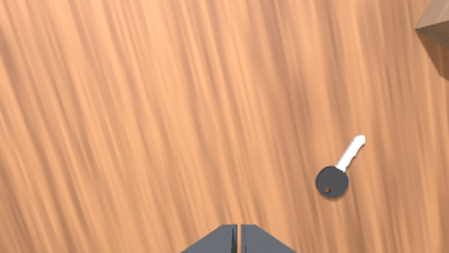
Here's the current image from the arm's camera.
1. How much does the wrist need to advance for the fingertips to be even with the key? Reply in plain English.
3.6 in from the fingertips.
2. Is the point at column 79, row 180 beyond where the jaws end up after a 9 in advance along their pointing direction? (Y/N)
N
3. Is the key on the gripper's line, within 1 in? (Y/N)
N
4. In the tool frame, what's the up-or-down component of the offset to the point at column 222, row 17 from the tool axis? Reply in plain English.
3.1 in up in the wrist view.
5. fingers to the point at column 232, row 16 how far
Reply in plain English.
About 5.0 in from the point at column 232, row 16.
